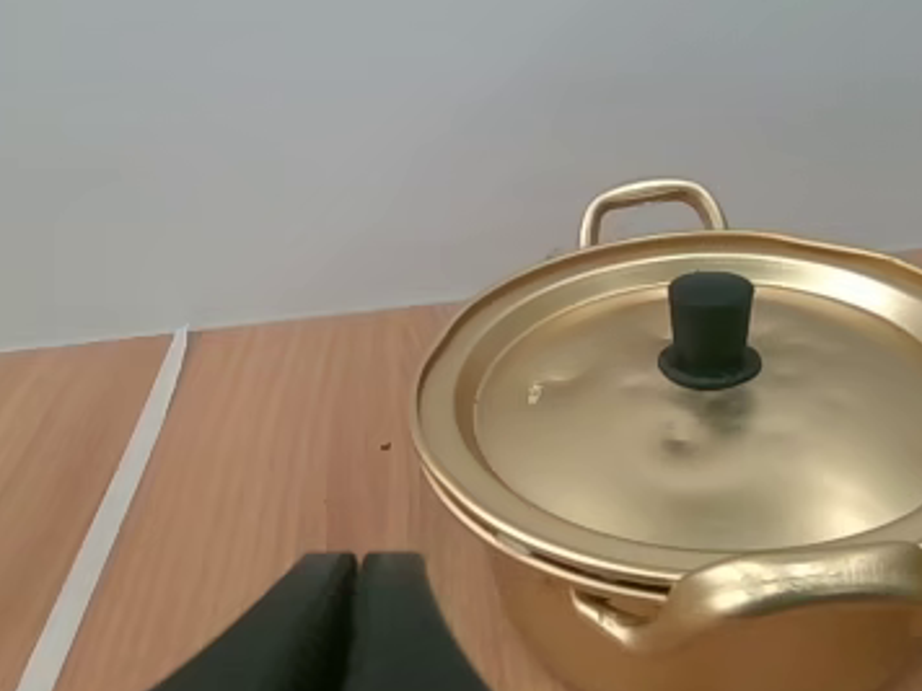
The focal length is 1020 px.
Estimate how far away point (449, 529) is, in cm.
35.2
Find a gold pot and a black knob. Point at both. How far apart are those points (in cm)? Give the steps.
Gold pot: pixel (729, 449), depth ≈ 25.2 cm
Black knob: pixel (705, 358), depth ≈ 27.0 cm
Gap across the image ≈ 2.2 cm
Depth gap = 27.0 - 25.2 = 1.8 cm
Total distance = √(gap across the image² + depth gap²) = √(2.2² + 1.8²) = 2.8 cm
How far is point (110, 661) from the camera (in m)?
0.32
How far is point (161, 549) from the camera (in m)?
0.36
